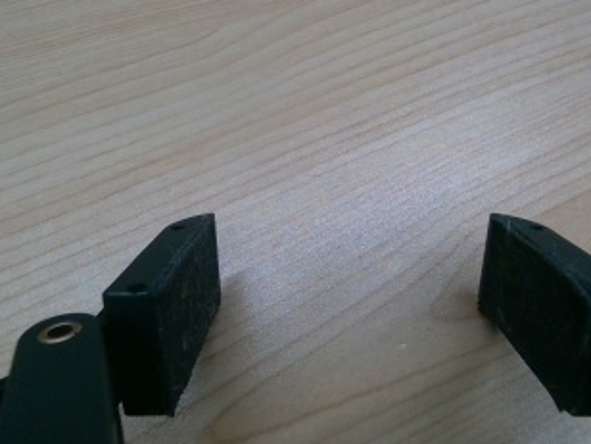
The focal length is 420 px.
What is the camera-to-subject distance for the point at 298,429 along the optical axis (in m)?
0.09

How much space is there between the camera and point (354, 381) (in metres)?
0.10

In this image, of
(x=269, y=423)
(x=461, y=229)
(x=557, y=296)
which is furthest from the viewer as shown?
(x=461, y=229)

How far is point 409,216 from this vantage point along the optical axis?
0.12 m

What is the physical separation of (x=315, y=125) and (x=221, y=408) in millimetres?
87

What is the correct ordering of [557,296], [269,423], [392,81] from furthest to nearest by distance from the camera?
[392,81]
[269,423]
[557,296]

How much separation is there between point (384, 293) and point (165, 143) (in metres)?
0.08

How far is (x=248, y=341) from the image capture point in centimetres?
10.3

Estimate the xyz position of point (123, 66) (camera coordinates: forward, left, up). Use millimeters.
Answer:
(154, 63, 57)

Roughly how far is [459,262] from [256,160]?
0.07m

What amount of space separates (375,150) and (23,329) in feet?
0.36

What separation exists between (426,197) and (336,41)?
74mm

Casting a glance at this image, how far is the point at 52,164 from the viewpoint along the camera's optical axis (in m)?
0.13

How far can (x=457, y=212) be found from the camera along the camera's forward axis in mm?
118

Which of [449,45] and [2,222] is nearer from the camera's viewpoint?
[2,222]

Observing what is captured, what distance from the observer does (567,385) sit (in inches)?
2.53

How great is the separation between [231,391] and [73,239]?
63mm

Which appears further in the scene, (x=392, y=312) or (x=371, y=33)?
(x=371, y=33)

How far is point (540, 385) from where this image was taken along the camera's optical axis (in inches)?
3.76

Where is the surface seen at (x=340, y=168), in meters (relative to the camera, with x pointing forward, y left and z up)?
(0.127, -0.014, 0.016)

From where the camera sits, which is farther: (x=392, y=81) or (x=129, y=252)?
(x=392, y=81)

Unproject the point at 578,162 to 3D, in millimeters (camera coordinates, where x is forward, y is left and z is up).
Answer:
(125, -87, 18)

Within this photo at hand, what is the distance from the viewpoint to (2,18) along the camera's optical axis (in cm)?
17.0
